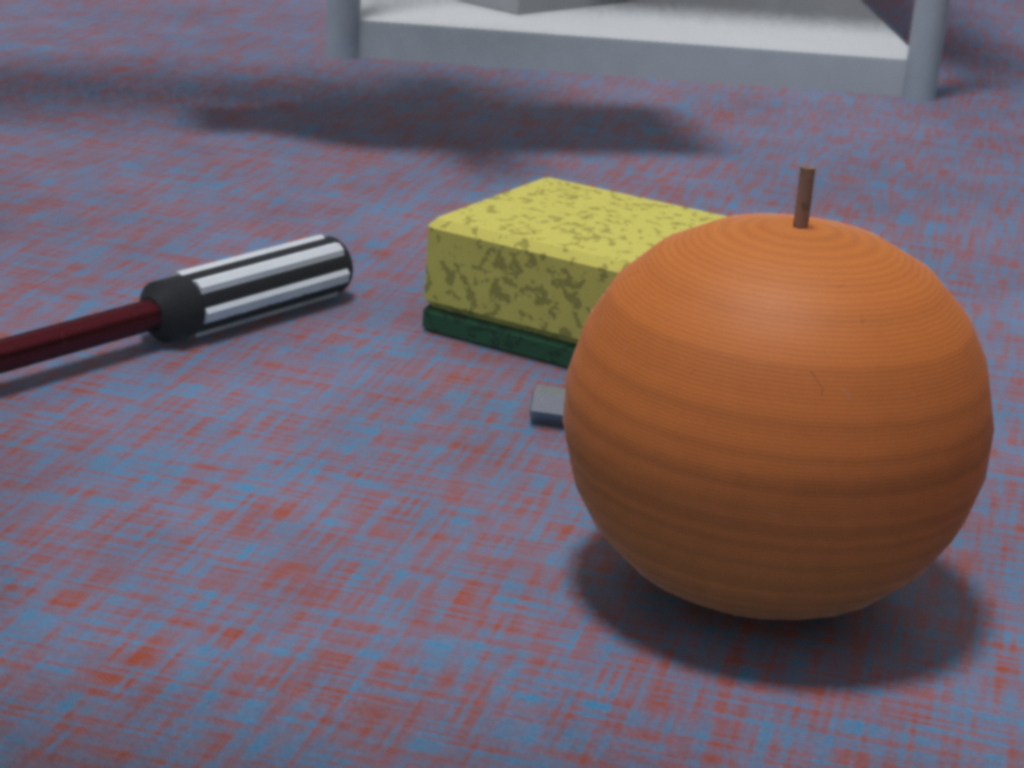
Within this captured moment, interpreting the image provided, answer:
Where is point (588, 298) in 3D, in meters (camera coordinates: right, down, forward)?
(0.017, -0.019, 0.445)

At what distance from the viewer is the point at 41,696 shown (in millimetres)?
300

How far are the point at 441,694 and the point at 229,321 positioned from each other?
0.169 meters

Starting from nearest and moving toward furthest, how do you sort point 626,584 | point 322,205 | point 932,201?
point 626,584 < point 322,205 < point 932,201

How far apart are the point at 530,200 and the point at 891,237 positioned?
0.471 ft

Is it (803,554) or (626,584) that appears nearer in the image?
(803,554)

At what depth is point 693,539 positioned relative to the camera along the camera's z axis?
0.316 m

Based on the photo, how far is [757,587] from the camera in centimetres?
31.9

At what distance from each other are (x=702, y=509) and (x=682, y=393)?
1.8cm

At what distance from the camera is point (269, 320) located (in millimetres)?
470

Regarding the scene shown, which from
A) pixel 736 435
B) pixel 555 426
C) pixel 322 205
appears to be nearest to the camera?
pixel 736 435

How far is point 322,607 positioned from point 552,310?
5.28 inches

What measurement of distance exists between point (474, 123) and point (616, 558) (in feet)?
1.108

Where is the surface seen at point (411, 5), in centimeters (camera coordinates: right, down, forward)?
(-4.0, -15.1, 79.8)

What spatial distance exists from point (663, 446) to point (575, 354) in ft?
0.105

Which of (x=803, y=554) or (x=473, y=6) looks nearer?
(x=803, y=554)

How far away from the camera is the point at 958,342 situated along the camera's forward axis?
31.9 cm

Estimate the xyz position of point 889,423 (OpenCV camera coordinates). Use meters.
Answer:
(0.058, 0.006, 0.308)

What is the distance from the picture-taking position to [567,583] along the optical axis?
1.148 feet

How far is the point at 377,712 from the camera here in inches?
11.94

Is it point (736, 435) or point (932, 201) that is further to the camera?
point (932, 201)

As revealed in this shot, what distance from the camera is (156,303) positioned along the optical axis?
0.442m

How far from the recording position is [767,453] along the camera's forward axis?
0.306m
